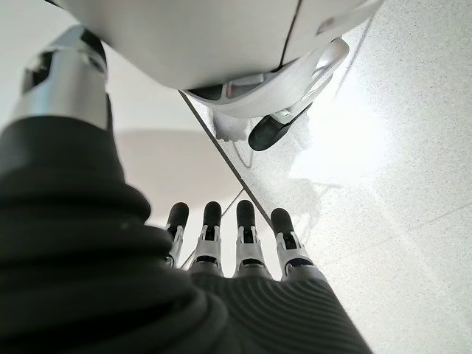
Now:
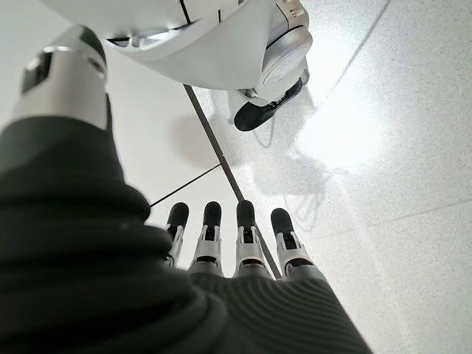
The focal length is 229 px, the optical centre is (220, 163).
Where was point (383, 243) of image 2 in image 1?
[429, 245]
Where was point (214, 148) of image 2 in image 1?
[234, 173]
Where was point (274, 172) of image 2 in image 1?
[299, 188]
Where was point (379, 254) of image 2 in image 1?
[427, 259]
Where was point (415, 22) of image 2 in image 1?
[416, 22]
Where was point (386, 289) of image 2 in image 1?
[441, 295]
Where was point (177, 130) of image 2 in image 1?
[200, 161]
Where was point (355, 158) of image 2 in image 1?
[383, 162]
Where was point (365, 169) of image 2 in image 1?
[395, 171]
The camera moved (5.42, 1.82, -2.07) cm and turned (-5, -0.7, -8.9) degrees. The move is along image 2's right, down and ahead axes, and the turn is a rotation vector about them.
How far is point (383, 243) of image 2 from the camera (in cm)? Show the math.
Same point in image 1: (429, 245)
Lens distortion: too large to triangulate
Estimated depth ≈ 55.3 cm
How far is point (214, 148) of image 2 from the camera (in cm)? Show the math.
Same point in image 1: (234, 173)
Lens distortion: small
Without the rotation = (234, 173) rotated by (5, 0.7, 8.9) degrees = (237, 155)
Parallax in x = 237 - 214 = 23 px
Pixels from centre = 237 - 220 = 17 px
Depth = (focal length * move right - pixels from centre * move ahead) / parallax = (229 * 5.42 - 17 * (-2.07)) / 23 = (1241.18 - (-35.19)) / 23 = 1276.37 / 23 = 55.5 cm
